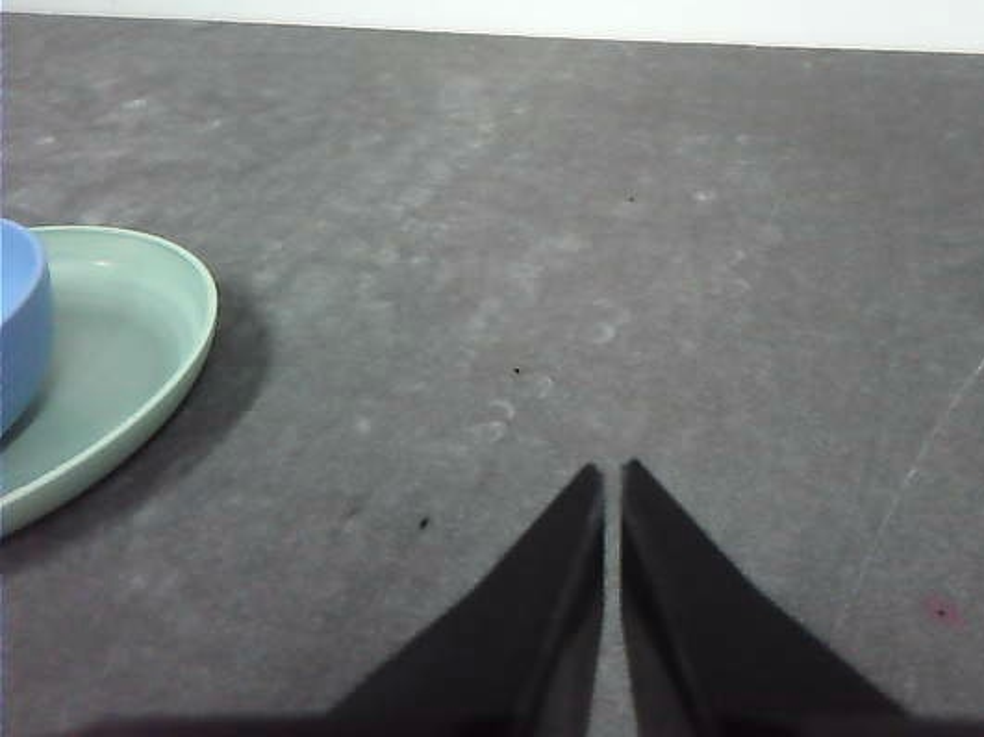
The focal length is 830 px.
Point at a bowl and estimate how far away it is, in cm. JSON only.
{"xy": [21, 323], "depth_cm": 26.7}
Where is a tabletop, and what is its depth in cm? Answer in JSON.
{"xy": [740, 254], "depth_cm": 40.9}
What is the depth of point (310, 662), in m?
0.23
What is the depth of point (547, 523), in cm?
10.1
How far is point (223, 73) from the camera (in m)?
0.63
